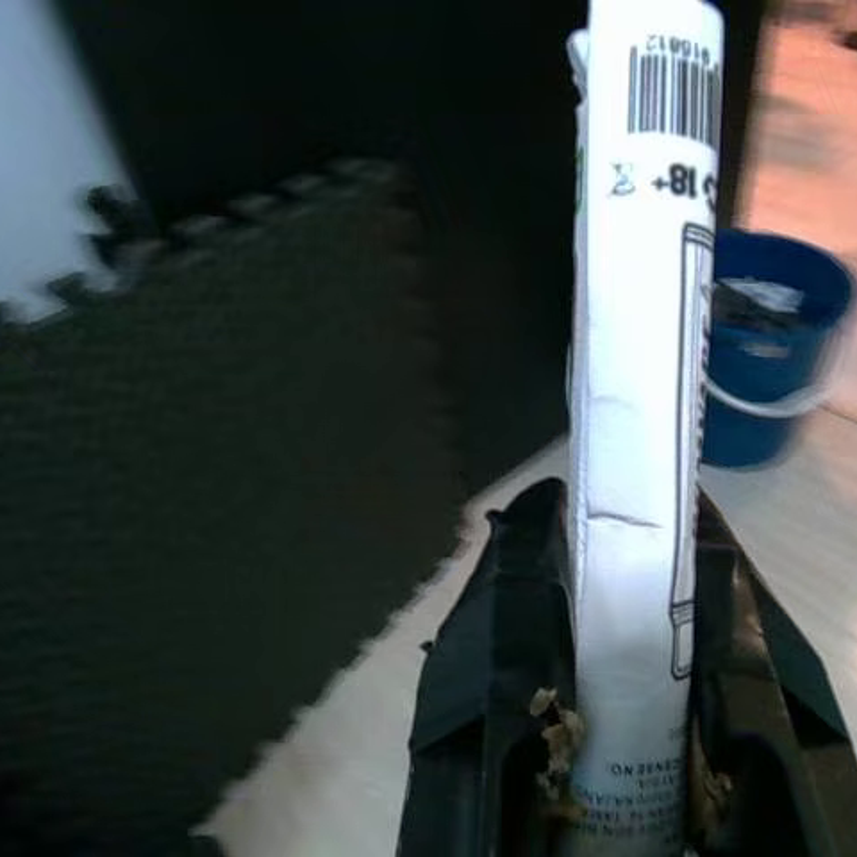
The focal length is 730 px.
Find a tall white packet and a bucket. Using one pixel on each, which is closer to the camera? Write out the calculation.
Tall white packet: at (647, 58), depth ~ 6.6 cm
Bucket: at (770, 375), depth ~ 97.0 cm
Depths: 6.6 < 97.0
Closer: tall white packet
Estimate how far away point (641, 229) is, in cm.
6.7
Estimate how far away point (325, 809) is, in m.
0.809
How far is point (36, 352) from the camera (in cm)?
50.9
